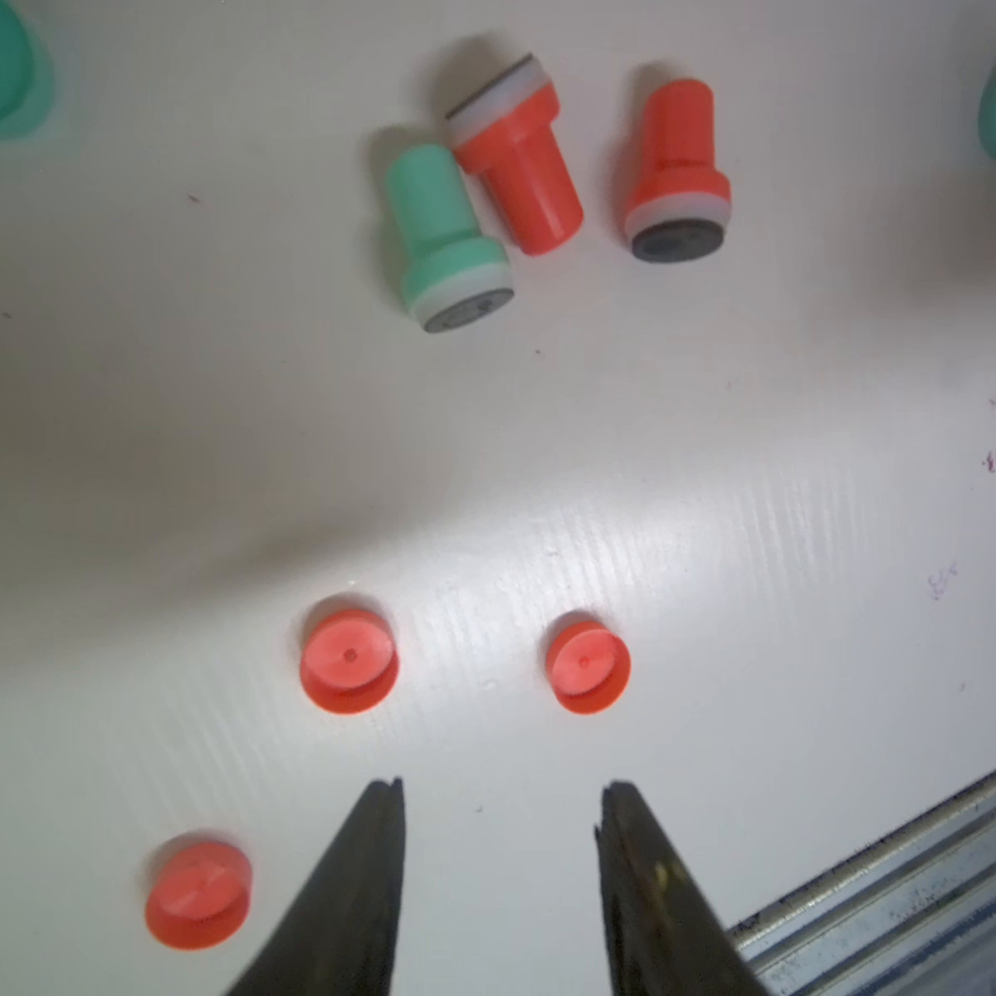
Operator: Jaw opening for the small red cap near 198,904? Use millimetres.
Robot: roughly 27 mm
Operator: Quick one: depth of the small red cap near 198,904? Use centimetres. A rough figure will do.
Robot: roughly 16 cm
